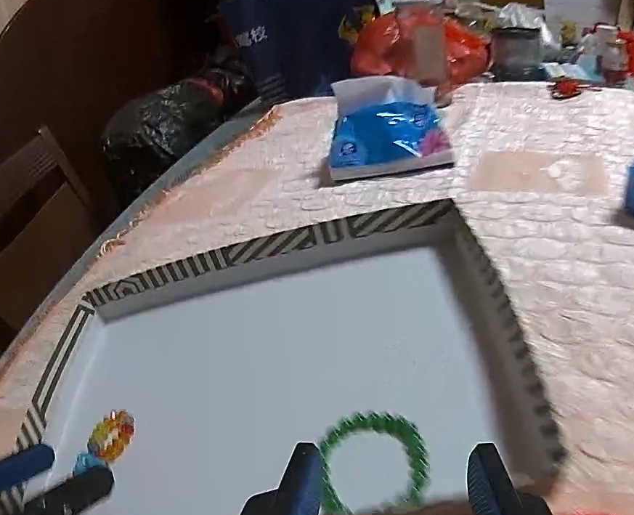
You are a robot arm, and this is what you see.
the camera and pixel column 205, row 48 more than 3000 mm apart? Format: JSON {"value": false}
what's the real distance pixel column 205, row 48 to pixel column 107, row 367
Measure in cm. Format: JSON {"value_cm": 127.7}
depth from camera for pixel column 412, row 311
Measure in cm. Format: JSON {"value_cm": 28.8}
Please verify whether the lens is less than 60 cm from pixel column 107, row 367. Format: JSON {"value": true}
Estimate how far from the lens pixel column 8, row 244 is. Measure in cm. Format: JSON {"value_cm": 76.0}
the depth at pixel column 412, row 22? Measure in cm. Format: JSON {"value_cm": 61.5}
